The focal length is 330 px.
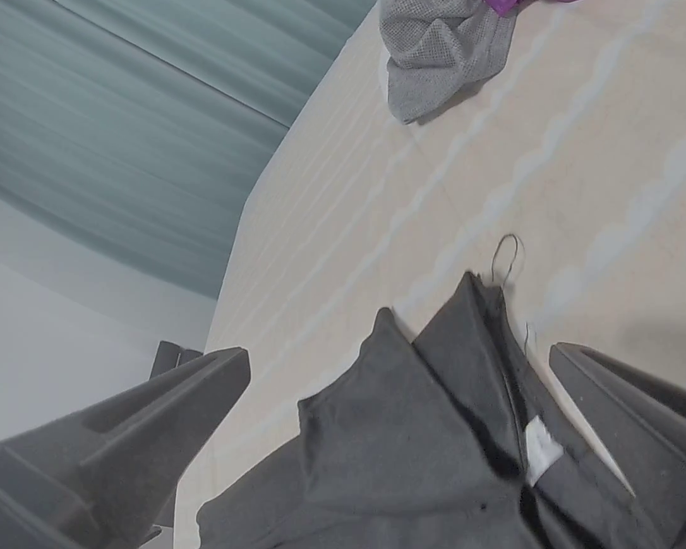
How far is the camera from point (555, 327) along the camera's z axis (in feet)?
0.46

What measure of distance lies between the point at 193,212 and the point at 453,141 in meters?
2.09

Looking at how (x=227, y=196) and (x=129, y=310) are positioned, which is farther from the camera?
(x=129, y=310)

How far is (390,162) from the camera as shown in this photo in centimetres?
33.9

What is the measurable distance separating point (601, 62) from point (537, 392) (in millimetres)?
195

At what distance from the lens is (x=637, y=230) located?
111 millimetres

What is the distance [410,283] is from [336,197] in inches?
9.45

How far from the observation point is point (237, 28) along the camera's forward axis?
1.18m

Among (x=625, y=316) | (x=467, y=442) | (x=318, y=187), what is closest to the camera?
(x=625, y=316)

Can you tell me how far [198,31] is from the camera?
1.18m

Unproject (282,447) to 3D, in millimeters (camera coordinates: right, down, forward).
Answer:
(-66, 181, 336)

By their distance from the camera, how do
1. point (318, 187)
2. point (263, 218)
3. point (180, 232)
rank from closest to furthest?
point (318, 187) → point (263, 218) → point (180, 232)

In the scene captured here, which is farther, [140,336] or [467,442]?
[140,336]

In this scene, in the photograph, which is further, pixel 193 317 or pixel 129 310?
pixel 193 317

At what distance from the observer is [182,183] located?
1.85m

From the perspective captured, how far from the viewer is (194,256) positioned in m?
2.34

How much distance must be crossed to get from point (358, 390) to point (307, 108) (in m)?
1.05

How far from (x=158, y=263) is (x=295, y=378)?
96.07 inches

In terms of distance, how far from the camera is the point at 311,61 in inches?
51.22

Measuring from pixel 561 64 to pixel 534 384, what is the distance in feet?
0.67

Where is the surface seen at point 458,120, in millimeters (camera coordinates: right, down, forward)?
(100, -132, 250)

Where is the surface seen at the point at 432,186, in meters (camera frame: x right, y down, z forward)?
(0.075, -0.072, 0.259)

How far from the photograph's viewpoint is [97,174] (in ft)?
5.84
